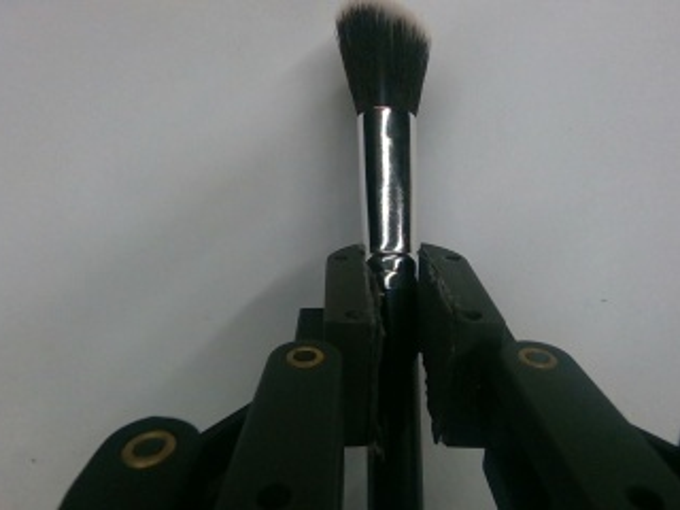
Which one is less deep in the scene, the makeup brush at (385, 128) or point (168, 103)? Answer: the makeup brush at (385, 128)
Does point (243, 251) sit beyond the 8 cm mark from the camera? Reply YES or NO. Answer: YES
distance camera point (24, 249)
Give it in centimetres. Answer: 14.0 cm
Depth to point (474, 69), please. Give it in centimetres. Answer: 14.3 cm
